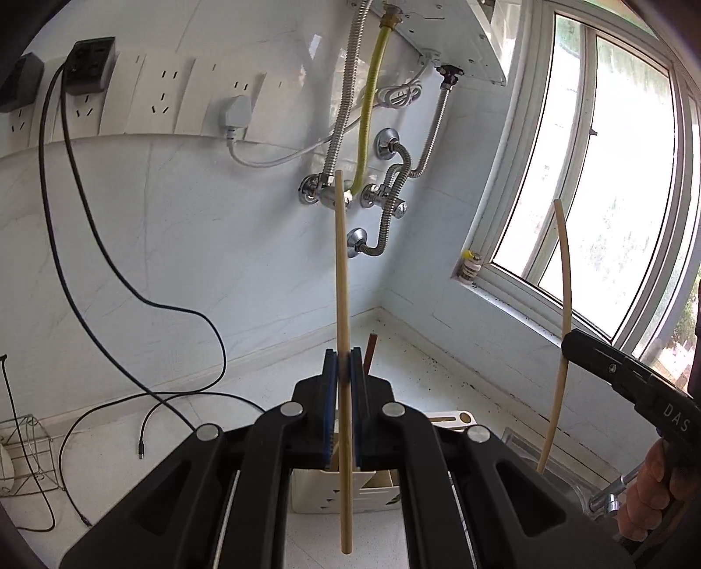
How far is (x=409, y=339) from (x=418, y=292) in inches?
5.38

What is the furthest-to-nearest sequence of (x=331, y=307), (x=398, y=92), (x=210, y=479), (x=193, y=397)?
(x=331, y=307) → (x=193, y=397) → (x=398, y=92) → (x=210, y=479)

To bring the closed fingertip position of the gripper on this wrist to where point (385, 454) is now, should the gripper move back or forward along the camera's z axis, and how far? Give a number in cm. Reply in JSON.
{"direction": "back", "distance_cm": 6.3}

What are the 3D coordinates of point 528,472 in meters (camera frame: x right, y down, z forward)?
(0.049, 0.048, 0.048)

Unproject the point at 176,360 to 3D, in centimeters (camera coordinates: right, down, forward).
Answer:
(-26.7, 10.5, 35.3)

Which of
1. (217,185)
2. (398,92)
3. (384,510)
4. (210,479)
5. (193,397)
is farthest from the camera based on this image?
(193,397)

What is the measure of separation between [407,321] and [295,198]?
494 mm

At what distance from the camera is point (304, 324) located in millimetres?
560

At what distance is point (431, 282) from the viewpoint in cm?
67.1

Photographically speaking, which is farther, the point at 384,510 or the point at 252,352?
the point at 252,352

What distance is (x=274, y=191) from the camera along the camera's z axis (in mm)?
342

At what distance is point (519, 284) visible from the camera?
580 mm

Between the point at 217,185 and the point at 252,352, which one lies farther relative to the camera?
the point at 252,352

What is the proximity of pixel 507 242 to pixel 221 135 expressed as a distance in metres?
0.673

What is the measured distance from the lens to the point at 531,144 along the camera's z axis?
47.8 centimetres

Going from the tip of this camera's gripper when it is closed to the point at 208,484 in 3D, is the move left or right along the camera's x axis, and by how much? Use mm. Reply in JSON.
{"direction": "left", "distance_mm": 37}

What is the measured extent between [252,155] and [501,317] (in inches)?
23.66

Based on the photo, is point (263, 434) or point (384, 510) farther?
point (384, 510)

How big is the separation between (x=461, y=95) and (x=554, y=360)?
2.245 ft

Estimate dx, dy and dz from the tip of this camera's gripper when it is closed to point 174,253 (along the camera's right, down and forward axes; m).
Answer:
(-0.210, -0.084, 0.148)

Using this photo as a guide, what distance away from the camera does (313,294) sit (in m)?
0.530

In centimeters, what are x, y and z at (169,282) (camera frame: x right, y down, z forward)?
(-22.7, -1.4, 29.2)

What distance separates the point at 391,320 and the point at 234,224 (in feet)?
1.794

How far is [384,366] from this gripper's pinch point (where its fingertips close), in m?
0.507

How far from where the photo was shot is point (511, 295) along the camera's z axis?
1.958 ft

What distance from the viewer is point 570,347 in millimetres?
118

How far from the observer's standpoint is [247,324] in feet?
1.431
